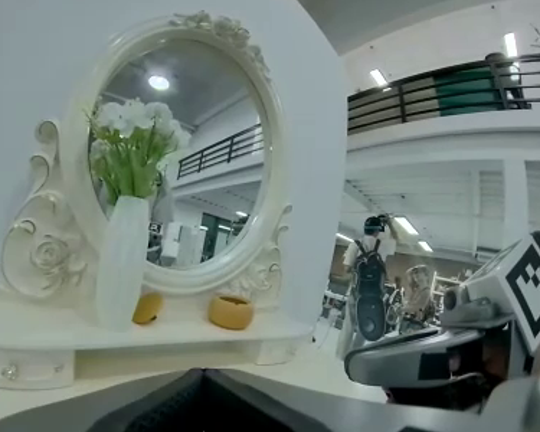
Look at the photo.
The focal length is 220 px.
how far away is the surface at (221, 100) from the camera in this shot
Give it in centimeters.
55.2 centimeters
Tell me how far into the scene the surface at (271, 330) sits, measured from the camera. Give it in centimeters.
46.2 centimeters
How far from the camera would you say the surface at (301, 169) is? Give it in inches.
29.2 inches
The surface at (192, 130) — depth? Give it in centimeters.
50.1 centimeters
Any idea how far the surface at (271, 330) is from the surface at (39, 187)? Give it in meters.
0.546 meters
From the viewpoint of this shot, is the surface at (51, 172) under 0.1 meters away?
No
